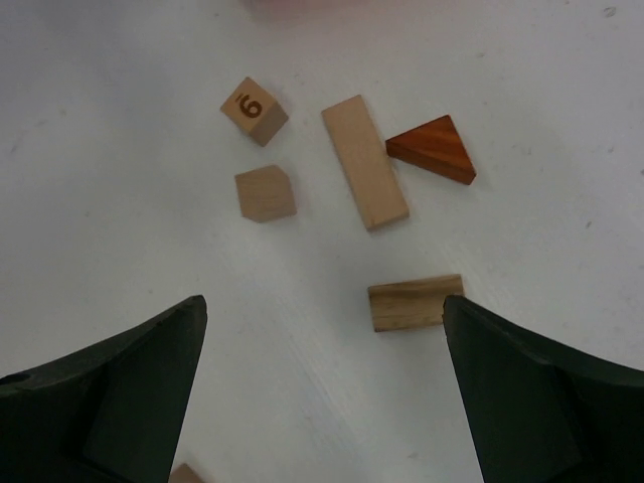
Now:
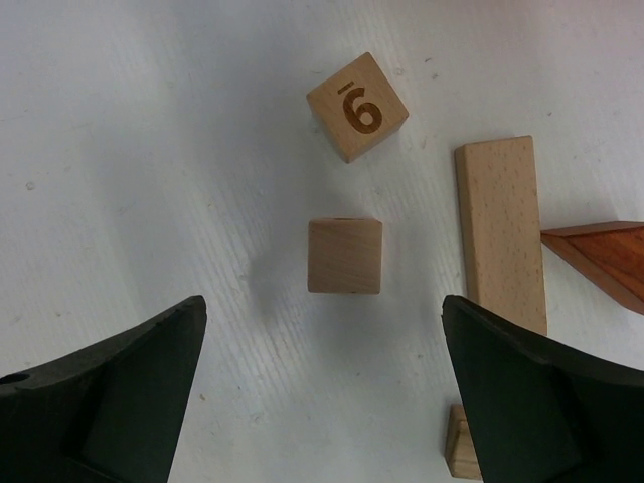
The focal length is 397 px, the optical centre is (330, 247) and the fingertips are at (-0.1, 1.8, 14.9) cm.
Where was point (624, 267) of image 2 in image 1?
[430, 147]
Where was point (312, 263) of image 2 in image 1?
[242, 199]
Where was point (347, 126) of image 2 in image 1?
[244, 117]
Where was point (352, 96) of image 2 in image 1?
[243, 100]
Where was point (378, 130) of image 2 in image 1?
[261, 114]
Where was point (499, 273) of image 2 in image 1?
[365, 180]
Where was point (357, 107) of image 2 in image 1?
[247, 105]
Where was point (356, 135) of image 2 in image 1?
[250, 120]
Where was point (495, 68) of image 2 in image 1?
[336, 68]
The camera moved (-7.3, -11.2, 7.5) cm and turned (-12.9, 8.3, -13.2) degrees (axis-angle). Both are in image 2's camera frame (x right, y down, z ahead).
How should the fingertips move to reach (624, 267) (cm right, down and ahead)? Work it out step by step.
In image 1: (430, 147)
Lens distortion: small
Corrected for the turn = (430, 147) rotated by (12.9, -8.3, 13.2) degrees = (408, 71)
Shift in x = 408 − 624 = -216 px
Pixels from centre = 408 − 330 = 78 px
Depth = (focal length × move right − pixels from centre × move ahead) ÷ shift = (397 × (-7.3) − 78 × 7.5) ÷ (-216) = (-2898.1 − 585) ÷ (-216) = -3483.1 ÷ (-216) = 16.1 cm
Right of the camera ≈ 12.1 cm
Down from the camera ≈ 0.8 cm
From the fingertips = (right, down, depth) − fingertips = (12.1, 0.8, 16.1) − (-0.1, 1.8, 14.9) = (12.2, -1.0, 1.2) cm
Between the fingers? no
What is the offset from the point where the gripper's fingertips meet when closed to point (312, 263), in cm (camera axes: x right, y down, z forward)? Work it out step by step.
In image 1: (242, 199)
Lens distortion: small
Corrected for the turn = (242, 199) rotated by (12.9, -8.3, 13.2) degrees = (198, 72)
Shift in y = 72 − 263 = -191 px
Pixels from centre = 72 − 247 = -175 px
Depth = (focal length × move down − pixels from centre × move ahead) ÷ shift = (397 × (-11.2) − (-175) × 7.5) ÷ (-191) = (-4446.4 − (-1312.5)) ÷ (-191) = -3133.9 ÷ (-191) = 16.4 cm
Right of the camera = (x − centre x) × depth ÷ focal length = (312 − 330) × 16.4 ÷ 397 = -0.7 cm
Down from the camera = (y − centre y) × depth ÷ focal length = (263 − 247) × 16.4 ÷ 397 = 0.7 cm
From the fingertips = (right, down, depth) − fingertips = (-0.7, 0.7, 16.4) − (-0.1, 1.8, 14.9) = (-0.6, -1.1, 1.5) cm
Between the fingers? no
